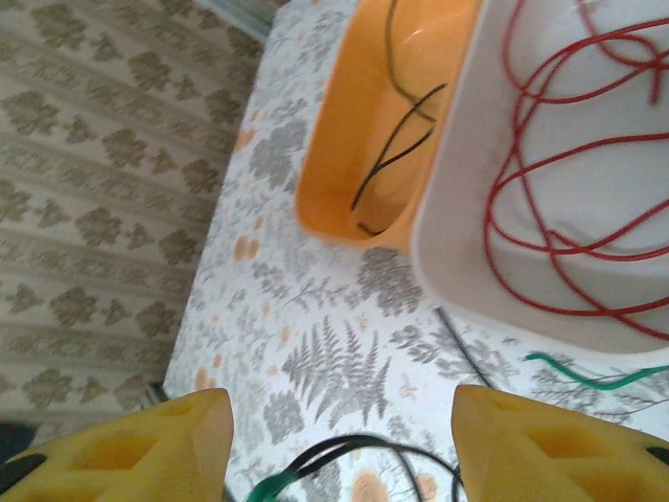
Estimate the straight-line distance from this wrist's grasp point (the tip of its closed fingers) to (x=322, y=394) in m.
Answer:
0.311

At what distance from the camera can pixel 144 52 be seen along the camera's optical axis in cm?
69.0

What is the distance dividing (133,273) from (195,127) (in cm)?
29.1

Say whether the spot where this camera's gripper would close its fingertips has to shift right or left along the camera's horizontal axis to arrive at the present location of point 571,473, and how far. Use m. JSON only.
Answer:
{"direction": "right", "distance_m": 0.033}

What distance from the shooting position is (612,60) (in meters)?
0.253

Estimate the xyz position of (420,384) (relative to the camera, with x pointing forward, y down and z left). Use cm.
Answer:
(30.7, 10.1, -6.3)

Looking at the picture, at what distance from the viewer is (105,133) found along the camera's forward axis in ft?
2.202

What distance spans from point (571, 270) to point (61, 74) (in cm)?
74.3

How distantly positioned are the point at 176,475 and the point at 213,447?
18mm

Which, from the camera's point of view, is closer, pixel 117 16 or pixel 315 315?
pixel 315 315

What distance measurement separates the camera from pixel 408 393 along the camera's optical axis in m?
0.313

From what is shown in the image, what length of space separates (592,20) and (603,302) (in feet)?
0.615

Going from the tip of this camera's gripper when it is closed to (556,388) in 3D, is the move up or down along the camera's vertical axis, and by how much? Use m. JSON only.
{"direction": "down", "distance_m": 0.044}

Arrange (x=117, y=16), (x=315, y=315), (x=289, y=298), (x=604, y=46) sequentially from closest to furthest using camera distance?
(x=604, y=46) < (x=315, y=315) < (x=289, y=298) < (x=117, y=16)

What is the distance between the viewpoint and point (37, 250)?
63.6cm

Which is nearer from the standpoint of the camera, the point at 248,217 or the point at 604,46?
the point at 604,46

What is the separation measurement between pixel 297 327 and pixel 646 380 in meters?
0.313

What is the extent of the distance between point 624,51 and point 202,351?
23.52 inches

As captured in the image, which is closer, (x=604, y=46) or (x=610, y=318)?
(x=610, y=318)

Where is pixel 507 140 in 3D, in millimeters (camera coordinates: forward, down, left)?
(291, -79, -122)

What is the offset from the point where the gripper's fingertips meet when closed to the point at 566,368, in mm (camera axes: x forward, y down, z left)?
(140, 32, -131)

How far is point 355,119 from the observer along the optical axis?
0.406 meters

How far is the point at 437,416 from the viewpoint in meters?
0.289

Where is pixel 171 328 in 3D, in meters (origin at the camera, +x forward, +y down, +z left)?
(0.779, 0.150, 0.317)

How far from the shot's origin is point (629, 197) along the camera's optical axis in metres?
0.227

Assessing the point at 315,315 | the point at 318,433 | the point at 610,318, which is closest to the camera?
the point at 610,318

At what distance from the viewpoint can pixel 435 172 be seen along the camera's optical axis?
0.851 ft
